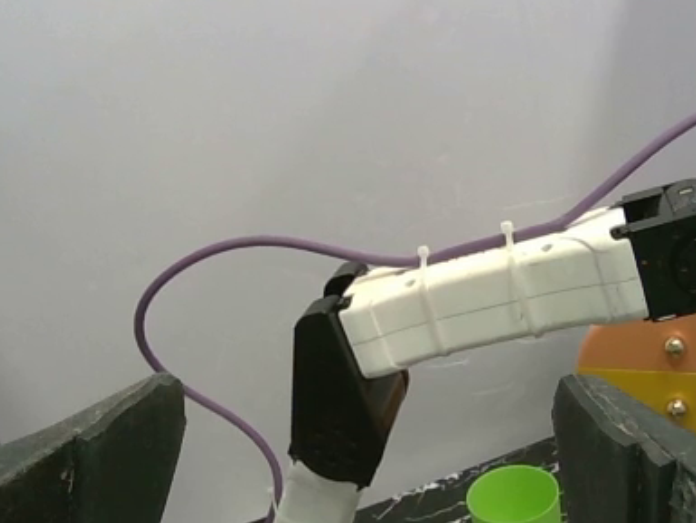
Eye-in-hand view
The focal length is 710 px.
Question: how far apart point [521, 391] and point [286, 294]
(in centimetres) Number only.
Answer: 36.4

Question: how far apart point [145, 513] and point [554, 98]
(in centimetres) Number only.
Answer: 83.9

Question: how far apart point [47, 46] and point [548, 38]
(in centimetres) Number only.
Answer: 55.3

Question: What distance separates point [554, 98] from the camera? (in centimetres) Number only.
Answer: 87.3

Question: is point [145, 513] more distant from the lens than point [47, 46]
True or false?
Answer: False.

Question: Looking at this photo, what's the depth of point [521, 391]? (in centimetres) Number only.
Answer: 97.3

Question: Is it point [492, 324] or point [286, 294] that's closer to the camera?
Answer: point [492, 324]

